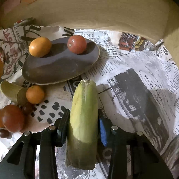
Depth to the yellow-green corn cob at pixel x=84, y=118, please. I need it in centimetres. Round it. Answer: approximately 9 cm
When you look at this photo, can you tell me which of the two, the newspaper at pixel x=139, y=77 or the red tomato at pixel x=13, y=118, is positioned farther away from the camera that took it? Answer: the newspaper
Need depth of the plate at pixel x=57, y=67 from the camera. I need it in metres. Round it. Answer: approximately 0.17 m
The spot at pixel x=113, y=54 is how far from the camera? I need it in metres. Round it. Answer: approximately 0.21 m
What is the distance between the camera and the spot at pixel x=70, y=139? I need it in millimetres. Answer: approximately 77 mm
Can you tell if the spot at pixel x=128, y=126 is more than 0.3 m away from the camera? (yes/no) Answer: no
